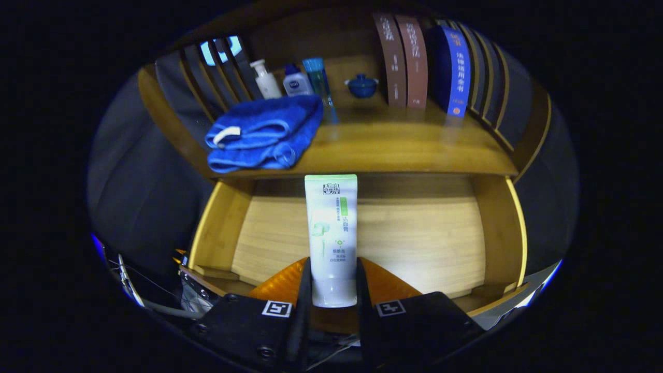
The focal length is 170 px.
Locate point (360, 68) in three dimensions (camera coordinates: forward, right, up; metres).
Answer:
(0.316, 0.064, 0.370)

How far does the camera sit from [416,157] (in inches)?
7.63

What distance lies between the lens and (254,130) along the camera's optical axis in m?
0.209

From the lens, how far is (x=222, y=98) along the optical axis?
23.7 centimetres

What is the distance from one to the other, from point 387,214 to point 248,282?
292 millimetres

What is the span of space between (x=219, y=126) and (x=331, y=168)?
0.677 ft

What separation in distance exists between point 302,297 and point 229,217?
0.902 ft

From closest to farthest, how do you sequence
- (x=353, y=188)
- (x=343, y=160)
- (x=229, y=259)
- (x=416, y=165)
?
(x=353, y=188) < (x=416, y=165) < (x=343, y=160) < (x=229, y=259)

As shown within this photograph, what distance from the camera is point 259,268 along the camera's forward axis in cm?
25.8

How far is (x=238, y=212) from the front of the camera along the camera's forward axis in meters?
0.304

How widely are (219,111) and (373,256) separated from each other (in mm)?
423

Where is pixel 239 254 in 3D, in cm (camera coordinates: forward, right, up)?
(27.9, -19.2, -13.9)

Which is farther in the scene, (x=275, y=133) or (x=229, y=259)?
(x=229, y=259)

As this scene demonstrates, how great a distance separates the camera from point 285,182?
14.04 inches

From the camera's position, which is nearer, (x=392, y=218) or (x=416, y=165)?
(x=416, y=165)

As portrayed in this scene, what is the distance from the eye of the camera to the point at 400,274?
8.60 inches

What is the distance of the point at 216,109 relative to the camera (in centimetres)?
23.5

